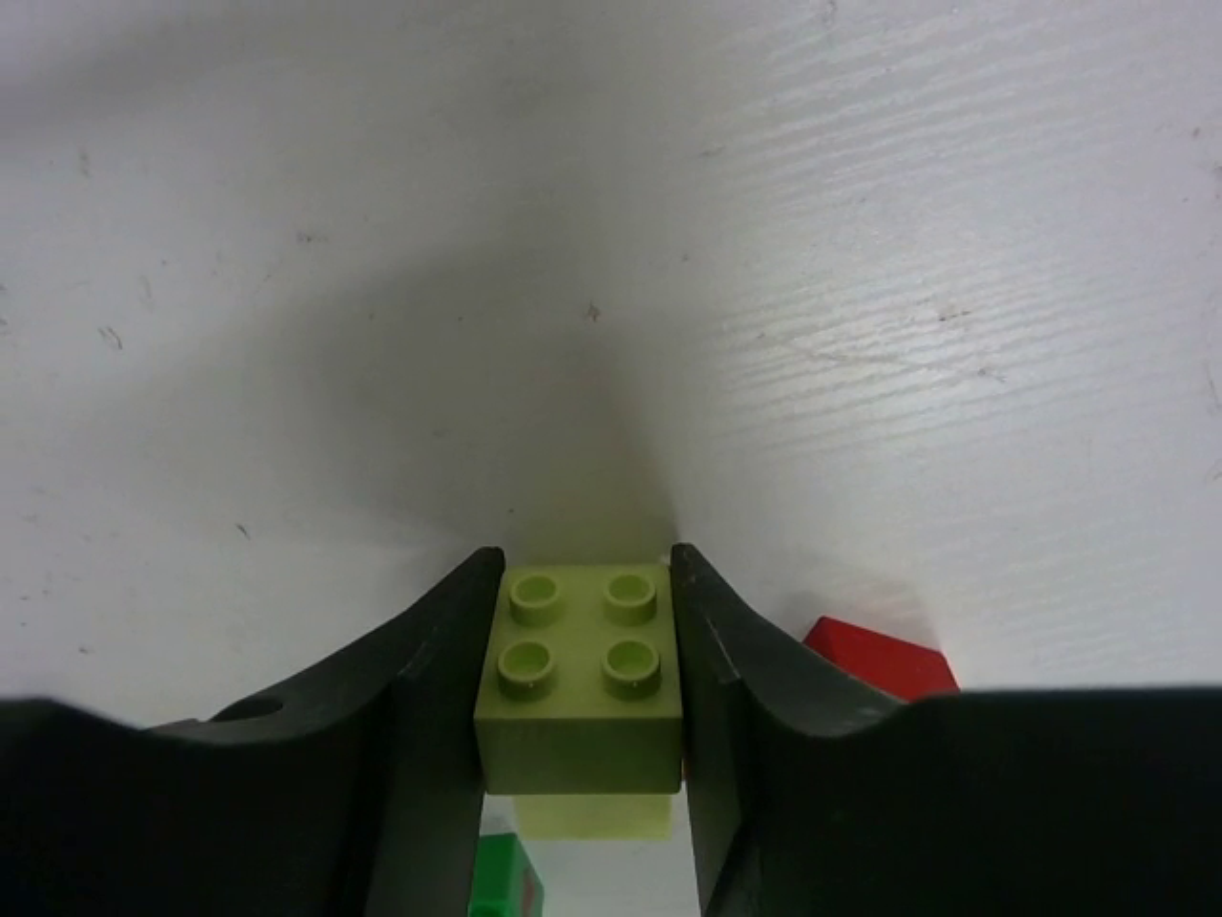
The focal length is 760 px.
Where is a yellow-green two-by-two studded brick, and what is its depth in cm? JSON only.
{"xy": [579, 707], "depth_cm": 11.2}
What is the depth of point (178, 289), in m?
0.13
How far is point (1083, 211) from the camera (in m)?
0.12
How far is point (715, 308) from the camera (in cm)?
12.8
